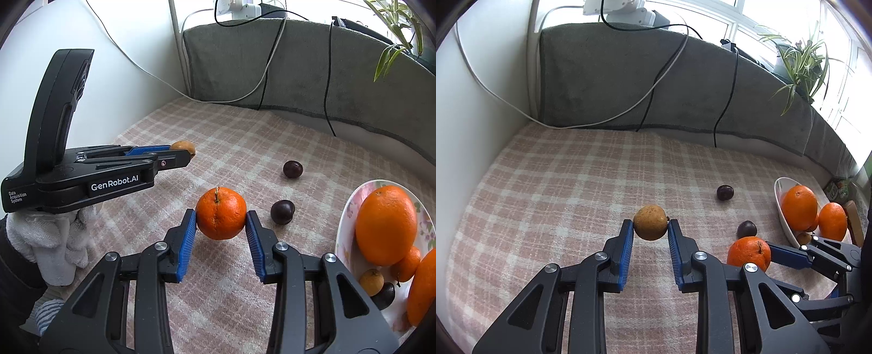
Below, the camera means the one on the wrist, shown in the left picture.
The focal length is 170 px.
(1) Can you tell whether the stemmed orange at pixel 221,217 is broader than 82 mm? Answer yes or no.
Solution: No
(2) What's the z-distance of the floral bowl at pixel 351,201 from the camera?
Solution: I'd say 0.118 m.
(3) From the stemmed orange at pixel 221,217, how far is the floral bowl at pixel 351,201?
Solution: My estimate is 0.122 m.
